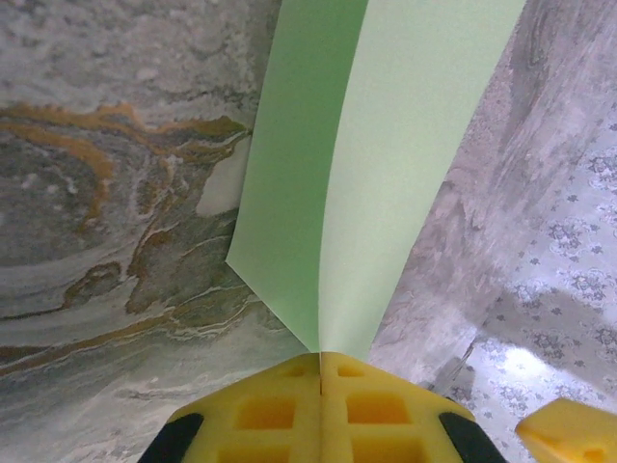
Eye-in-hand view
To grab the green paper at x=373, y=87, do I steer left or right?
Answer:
Should be right.
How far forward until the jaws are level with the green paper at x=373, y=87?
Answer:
0.010 metres more.
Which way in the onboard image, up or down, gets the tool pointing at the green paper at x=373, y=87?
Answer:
In the picture, up.
